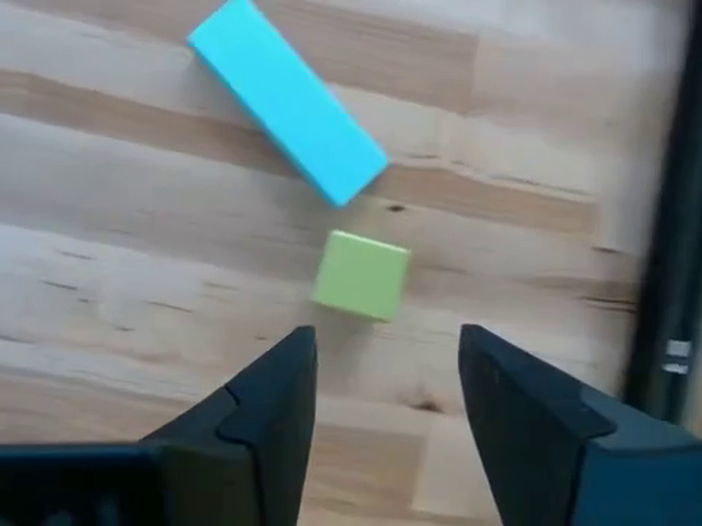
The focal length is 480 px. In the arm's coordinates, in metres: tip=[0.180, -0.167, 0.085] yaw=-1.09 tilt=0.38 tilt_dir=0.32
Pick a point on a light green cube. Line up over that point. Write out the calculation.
Light green cube: at (361, 275)
Where the gripper would land: (363, 315)
Gap right in the picture ≈ -0.001 m
Gap up in the picture ≈ 0.016 m
Picture right, in the arm's axes = (cos(yaw), sin(yaw)) = (cos(-1.09), sin(-1.09)) = (0.462, -0.887)
Picture up, in the arm's axes = (-sin(yaw), cos(yaw)) = (0.887, 0.462)
Move = gap right × picture right + gap up × picture up = -0.001 × (0.462, -0.887) + 0.016 × (0.887, 0.462) = (0.014, 0.008) m
Target = tip + move = (0.180, -0.167) + (0.014, 0.008) = (0.194, -0.159) m
Distance to move = √(0.014² + 0.008²) = 0.016 m
Lined up before the move (within 0.02 m)? 0.016 < 0.02, so yes
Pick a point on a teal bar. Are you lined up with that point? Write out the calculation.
Teal bar: at (285, 100)
Where the gripper would land: (363, 315)
Gap right in the picture ≈ -0.032 m
Gap up in the picture ≈ 0.086 m
Picture right, in the arm's axes = (cos(yaw), sin(yaw)) = (cos(-1.09), sin(-1.09)) = (0.462, -0.887)
Picture up, in the arm's axes = (-sin(yaw), cos(yaw)) = (0.887, 0.462)
Move = gap right × picture right + gap up × picture up = -0.032 × (0.462, -0.887) + 0.086 × (0.887, 0.462) = (0.061, 0.068) m
Target = tip + move = (0.180, -0.167) + (0.061, 0.068) = (0.241, -0.099) m
Distance to move = √(0.061² + 0.068²) = 0.091 m
Lined up (within 0.02 m)? 0.091 ≥ 0.02, so no
